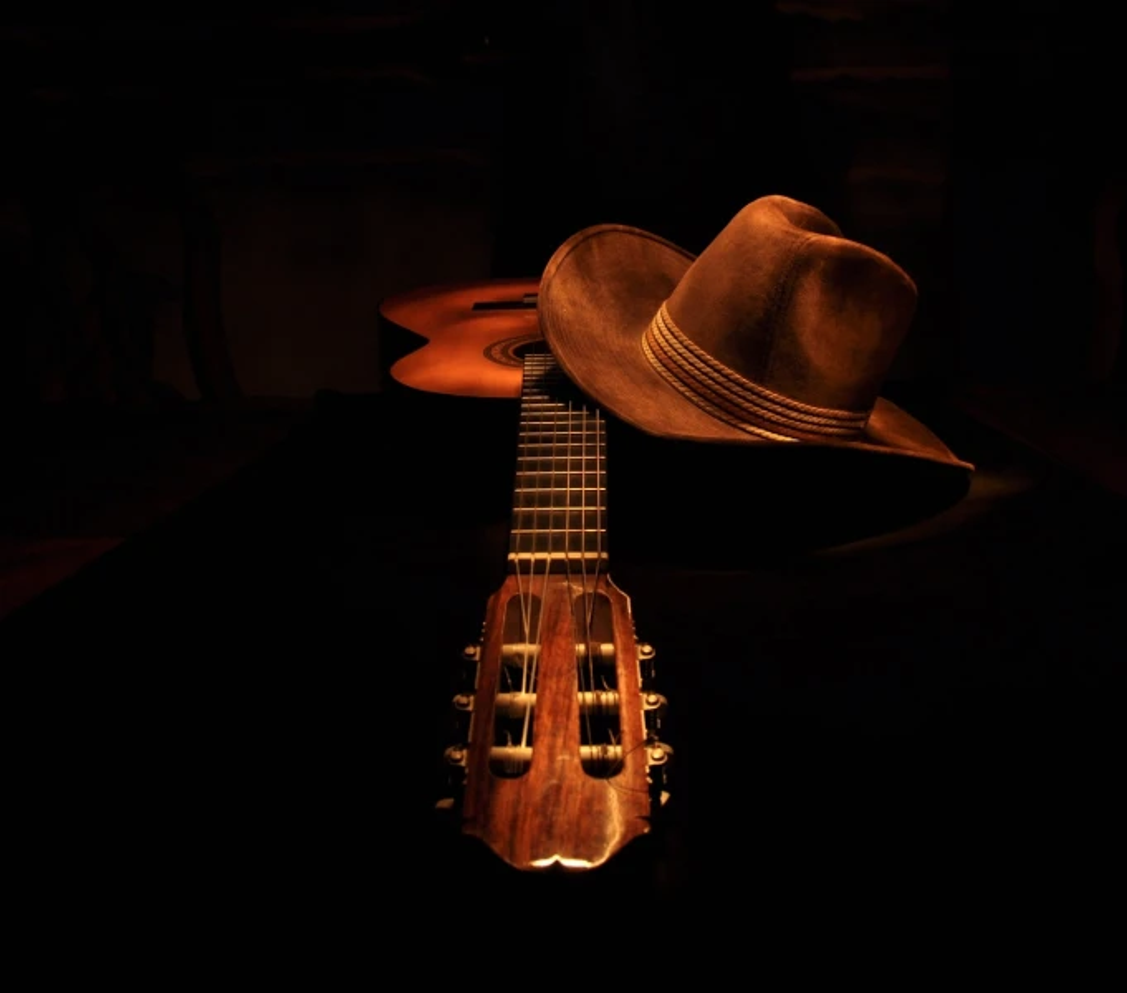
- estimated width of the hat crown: 164 mm
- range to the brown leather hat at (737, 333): 888 mm
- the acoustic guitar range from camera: 738 mm
